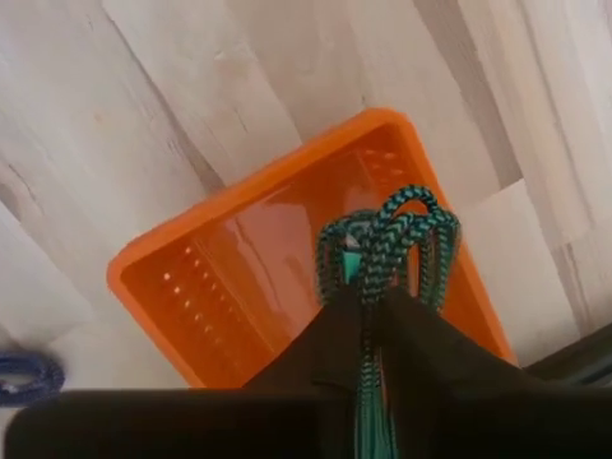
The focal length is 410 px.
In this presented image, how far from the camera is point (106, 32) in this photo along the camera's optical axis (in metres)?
0.184

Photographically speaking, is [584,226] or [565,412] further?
[584,226]

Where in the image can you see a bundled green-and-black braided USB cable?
[386, 236]

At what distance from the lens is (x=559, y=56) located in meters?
0.197

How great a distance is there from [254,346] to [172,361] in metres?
0.062

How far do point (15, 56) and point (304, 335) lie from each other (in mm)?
192

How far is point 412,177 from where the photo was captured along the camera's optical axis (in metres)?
0.147

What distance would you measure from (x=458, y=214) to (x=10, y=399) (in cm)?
26.7

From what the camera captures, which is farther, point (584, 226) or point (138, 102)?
point (584, 226)

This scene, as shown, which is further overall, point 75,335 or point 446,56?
point 75,335

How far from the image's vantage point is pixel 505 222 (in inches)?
8.76

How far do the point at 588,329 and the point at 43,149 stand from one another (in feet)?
1.053

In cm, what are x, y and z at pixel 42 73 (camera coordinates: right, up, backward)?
(-11.5, 6.9, -18.8)

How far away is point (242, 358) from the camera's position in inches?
7.50

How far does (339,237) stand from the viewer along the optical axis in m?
0.115

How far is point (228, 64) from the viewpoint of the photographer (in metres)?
0.191

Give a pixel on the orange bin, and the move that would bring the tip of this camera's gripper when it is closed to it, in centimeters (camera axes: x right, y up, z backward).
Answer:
[221, 300], offset (-5.7, -1.4, -9.1)

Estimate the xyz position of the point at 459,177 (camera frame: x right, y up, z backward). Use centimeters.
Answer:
(8.2, 2.7, -21.4)

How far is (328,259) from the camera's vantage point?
0.394 ft
